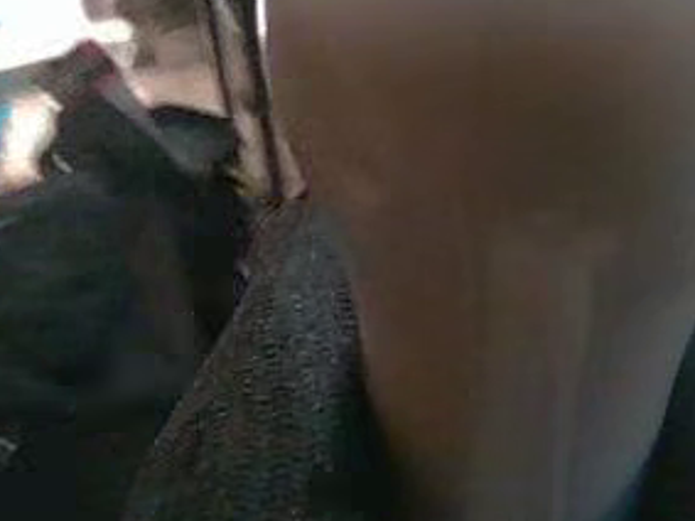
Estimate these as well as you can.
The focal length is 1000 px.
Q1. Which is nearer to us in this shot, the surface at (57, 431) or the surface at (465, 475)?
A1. The surface at (465, 475)

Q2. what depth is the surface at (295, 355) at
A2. 6.6cm

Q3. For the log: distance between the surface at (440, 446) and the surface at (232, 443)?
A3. 1.3cm

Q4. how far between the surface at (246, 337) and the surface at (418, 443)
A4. 1.4cm

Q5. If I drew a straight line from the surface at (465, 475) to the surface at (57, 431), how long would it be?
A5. 96.8cm

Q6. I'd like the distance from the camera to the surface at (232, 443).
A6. 6.0cm

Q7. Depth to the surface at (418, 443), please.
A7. 6.4cm

